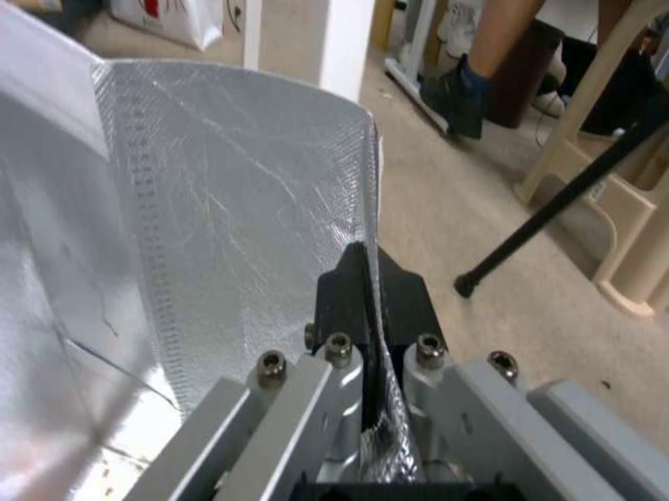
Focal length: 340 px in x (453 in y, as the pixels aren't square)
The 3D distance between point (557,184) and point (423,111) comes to 436 millimetres.
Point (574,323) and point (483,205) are 275 millimetres apart.
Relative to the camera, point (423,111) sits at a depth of 1111 millimetres.
